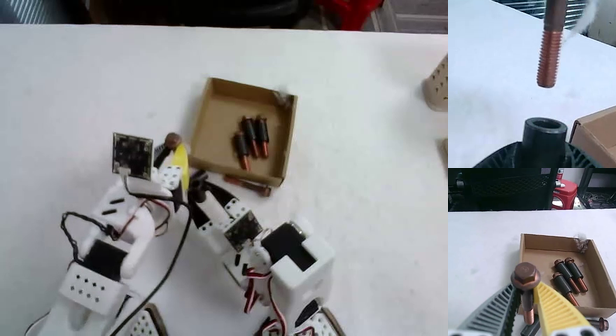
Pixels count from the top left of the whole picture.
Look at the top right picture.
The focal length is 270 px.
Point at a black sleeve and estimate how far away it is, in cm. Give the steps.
Pixel: (541, 162)
Opposite edges: (521, 157), (562, 167)
Apparent size = √((562 - 521)² + (167 - 157)²) = 42 px
Real size ≈ 1.9 cm
Depth = focal length × real size / apparent size = 270 × 1.9 / 42 = 12.2 cm
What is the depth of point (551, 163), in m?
0.119
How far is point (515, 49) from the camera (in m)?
0.442
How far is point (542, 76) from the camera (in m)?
0.124
